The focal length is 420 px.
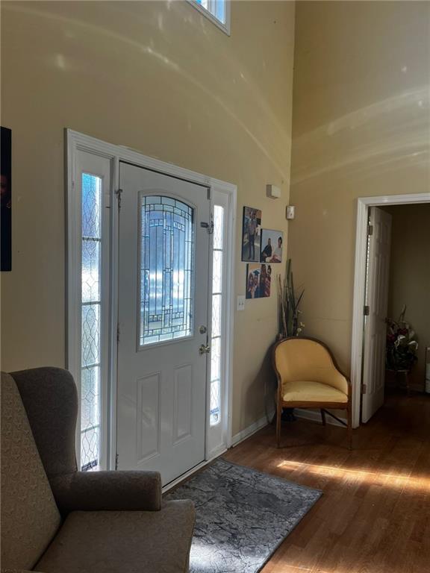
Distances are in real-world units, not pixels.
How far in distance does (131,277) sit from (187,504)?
4.09ft

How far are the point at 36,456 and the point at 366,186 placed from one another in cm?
339

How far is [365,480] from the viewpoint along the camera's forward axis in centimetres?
298

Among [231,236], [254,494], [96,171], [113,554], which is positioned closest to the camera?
[113,554]

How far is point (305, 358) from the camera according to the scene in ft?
12.9

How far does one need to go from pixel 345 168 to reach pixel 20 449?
3490 millimetres

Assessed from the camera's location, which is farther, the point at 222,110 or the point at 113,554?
the point at 222,110

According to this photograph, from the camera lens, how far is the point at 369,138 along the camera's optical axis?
377 cm

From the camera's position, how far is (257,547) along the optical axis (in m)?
2.24

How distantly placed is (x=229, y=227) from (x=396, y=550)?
2.33m

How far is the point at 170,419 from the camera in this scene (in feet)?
9.29

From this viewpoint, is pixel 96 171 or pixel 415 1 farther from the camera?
pixel 415 1

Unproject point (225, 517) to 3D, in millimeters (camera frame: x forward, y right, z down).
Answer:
(2492, 60, 1380)

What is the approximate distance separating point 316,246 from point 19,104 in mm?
2962

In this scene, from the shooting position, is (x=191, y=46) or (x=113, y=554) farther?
(x=191, y=46)

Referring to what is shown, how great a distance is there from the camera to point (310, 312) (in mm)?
4148

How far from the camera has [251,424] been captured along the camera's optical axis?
3.76 metres

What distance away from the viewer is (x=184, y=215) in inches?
112

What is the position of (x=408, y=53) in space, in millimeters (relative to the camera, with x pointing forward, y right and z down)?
(3564, 1655, -1993)

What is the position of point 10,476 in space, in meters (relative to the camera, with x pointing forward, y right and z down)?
(1.47, -0.72, 0.67)

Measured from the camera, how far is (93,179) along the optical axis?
7.28ft

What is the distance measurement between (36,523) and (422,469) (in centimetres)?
279

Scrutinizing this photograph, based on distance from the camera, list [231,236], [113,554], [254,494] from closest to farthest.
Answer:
[113,554] < [254,494] < [231,236]
